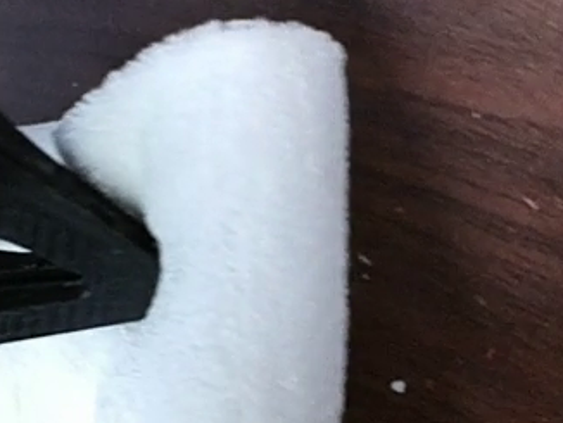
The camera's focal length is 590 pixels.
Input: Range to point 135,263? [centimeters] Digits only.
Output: 10.9
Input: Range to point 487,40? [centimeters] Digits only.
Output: 11.0
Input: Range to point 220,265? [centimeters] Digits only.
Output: 9.8
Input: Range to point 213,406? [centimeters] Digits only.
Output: 9.8
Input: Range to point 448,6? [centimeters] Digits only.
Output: 11.4
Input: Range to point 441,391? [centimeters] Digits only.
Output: 11.2
